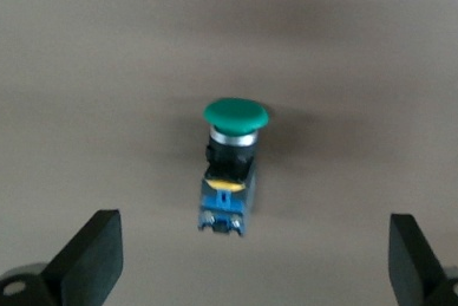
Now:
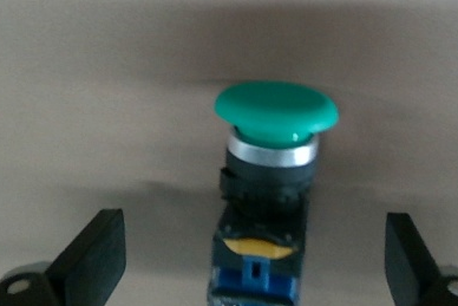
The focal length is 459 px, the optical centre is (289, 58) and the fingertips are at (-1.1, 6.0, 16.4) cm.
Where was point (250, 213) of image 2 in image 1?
[221, 167]
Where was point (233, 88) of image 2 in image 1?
[214, 103]
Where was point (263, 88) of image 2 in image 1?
[230, 103]
